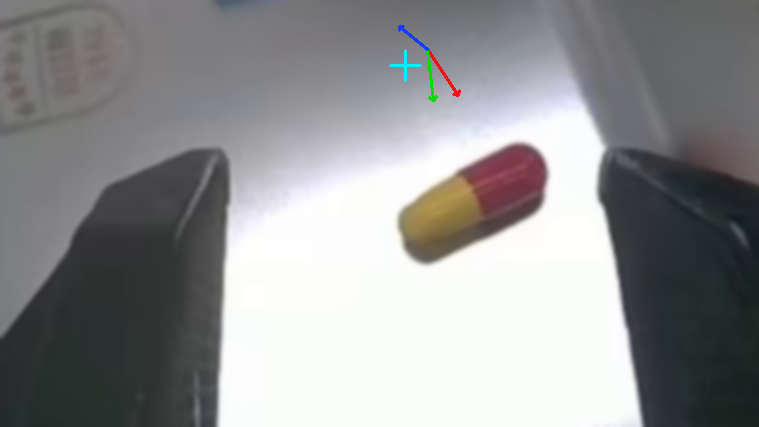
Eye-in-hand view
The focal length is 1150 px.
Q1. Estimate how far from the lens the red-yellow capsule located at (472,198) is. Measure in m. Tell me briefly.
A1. About 0.144 m.

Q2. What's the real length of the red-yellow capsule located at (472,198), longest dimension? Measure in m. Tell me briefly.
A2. around 0.020 m

